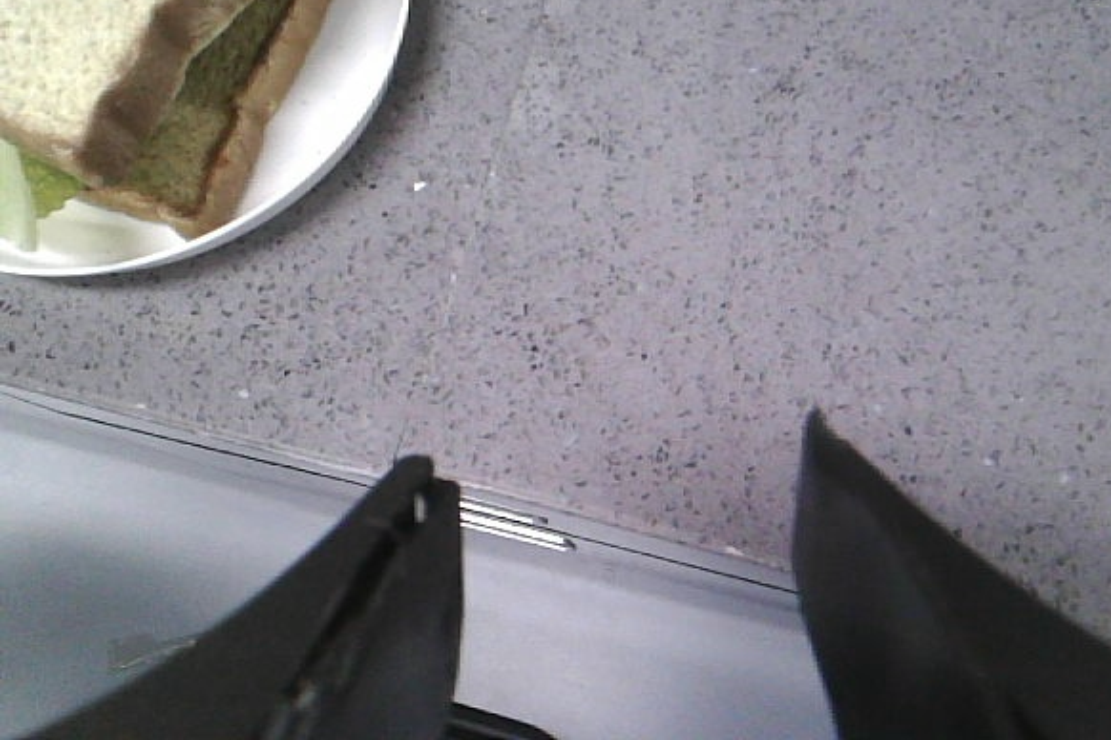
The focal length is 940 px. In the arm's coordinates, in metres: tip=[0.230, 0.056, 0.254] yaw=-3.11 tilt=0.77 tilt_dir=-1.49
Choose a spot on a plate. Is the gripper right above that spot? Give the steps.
Plate: at (336, 92)
Spot straight below the gripper: (656, 602)
Offset right in the image ≈ -0.094 m
Offset up in the image ≈ 0.151 m
Image right, in the arm's axes = (cos(yaw), sin(yaw)) = (cos(-3.11), sin(-3.11)) = (-1.000, -0.032)
Image up, in the arm's axes = (-sin(yaw), cos(yaw)) = (0.032, -1.000)
Move = offset right × image right + offset up × image up = -0.094 × (-1.000, -0.032) + 0.151 × (0.032, -1.000) = (0.099, -0.148) m
Goal = tip + move = (0.230, 0.056) + (0.099, -0.148) = (0.329, -0.092) m
Distance to move = √(0.099² + (-0.148)²) = 0.178 m
Lined up (within 0.02 m)? 0.178 ≥ 0.02, so no
